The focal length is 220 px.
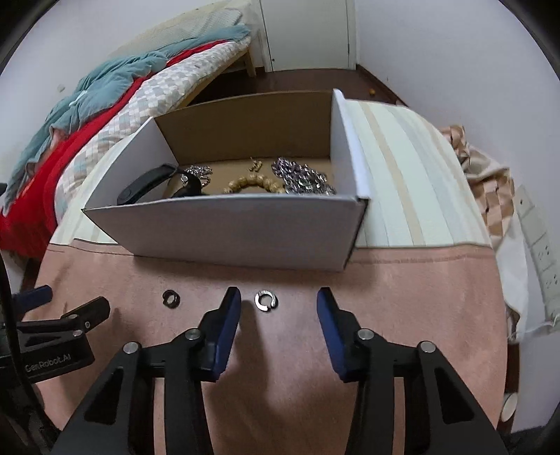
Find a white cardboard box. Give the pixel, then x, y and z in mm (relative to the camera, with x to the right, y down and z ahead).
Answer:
(224, 228), at (-27, -5, 104)

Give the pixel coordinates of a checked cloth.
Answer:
(490, 182)

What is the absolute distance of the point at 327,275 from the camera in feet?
0.441

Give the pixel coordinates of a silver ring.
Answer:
(265,300)

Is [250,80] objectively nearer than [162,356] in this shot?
No

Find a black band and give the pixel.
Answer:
(147, 184)

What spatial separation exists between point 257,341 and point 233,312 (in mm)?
30

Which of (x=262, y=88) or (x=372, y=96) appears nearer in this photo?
(x=372, y=96)

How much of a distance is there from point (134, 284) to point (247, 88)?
1.870m

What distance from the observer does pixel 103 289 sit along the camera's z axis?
148mm

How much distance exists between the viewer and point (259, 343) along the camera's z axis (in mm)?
117

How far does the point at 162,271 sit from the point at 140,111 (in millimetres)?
510

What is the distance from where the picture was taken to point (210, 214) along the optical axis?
0.094 metres

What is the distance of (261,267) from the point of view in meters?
0.143

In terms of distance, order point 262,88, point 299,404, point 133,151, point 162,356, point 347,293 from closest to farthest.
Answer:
point 162,356 → point 299,404 → point 347,293 → point 133,151 → point 262,88

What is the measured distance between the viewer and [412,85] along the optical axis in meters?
0.826

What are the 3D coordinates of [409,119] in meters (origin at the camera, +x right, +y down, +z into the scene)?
(0.175, -0.158, 0.218)

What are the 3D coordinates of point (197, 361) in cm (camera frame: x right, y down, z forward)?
(-2.9, 4.4, 6.4)

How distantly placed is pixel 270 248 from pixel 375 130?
0.201 m

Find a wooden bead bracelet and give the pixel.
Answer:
[253, 181]

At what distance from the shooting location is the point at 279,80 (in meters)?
1.503

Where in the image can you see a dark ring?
(172, 299)

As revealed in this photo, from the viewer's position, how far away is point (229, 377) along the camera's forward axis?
4.21 inches
